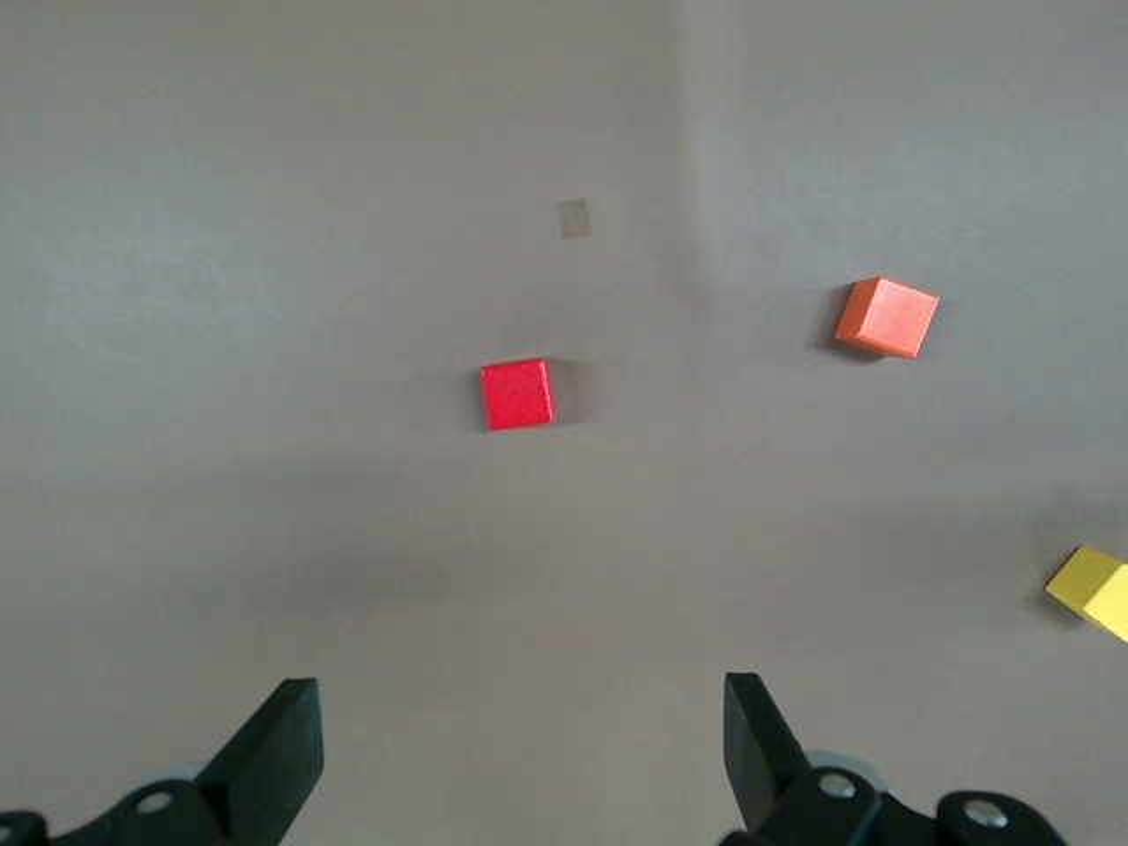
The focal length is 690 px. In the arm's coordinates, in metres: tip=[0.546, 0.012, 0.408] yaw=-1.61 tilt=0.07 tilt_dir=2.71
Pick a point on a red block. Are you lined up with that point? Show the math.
Red block: pixel (515, 386)
Spot straight below the gripper: (570, 430)
Gap right in the image ≈ -0.041 m
Gap up in the image ≈ 0.040 m
Image right, in the arm's axes = (cos(yaw), sin(yaw)) = (cos(-1.61), sin(-1.61)) = (-0.039, -0.999)
Image up, in the arm's axes = (-sin(yaw), cos(yaw)) = (0.999, -0.039)
Move = gap right · image right + gap up · image up = -0.041 · (-0.039, -0.999) + 0.040 · (0.999, -0.039) = (0.042, 0.039) m
Goal = tip + move = (0.546, 0.012) + (0.042, 0.039) = (0.588, 0.051) m
Length of the move = √(0.042² + 0.039²) = 0.057 m
Lined up (within 0.02 m)? 0.057 ≥ 0.02, so no
